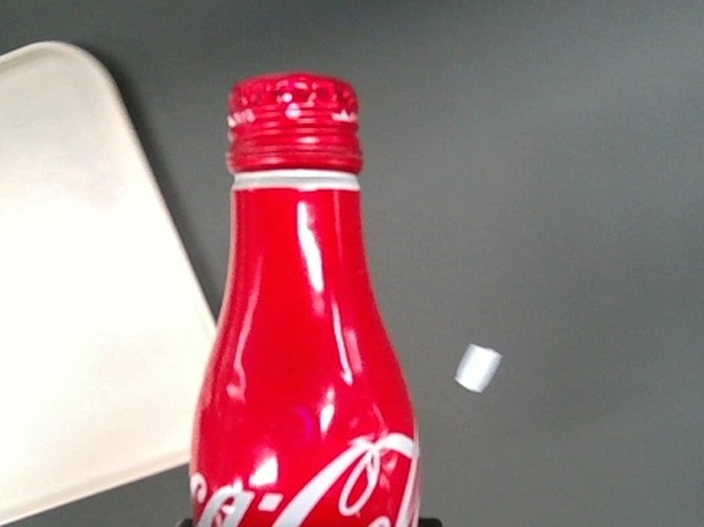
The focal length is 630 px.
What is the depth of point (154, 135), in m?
0.38
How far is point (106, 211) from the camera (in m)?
0.39
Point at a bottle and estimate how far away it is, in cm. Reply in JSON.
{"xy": [304, 456], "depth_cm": 12.0}
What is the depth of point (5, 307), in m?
0.40
